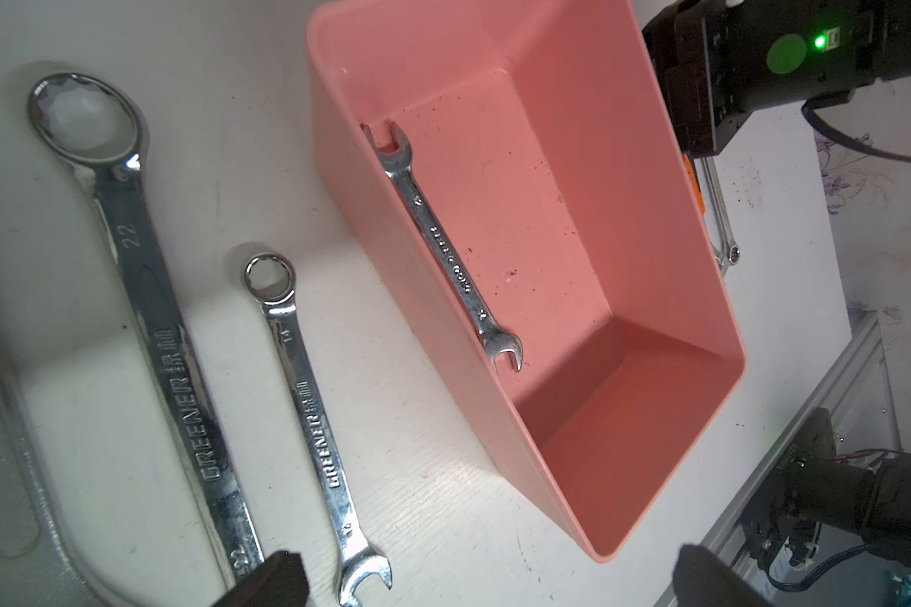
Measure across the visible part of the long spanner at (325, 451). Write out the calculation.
Actual size ≈ 16.0 cm
Opposite edges: (267, 253), (363, 579)
Size in pixels = sqrt((363 - 267)^2 + (579 - 253)^2) = 340 px
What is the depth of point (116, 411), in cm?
15.8
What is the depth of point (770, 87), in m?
0.20
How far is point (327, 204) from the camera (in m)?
0.20
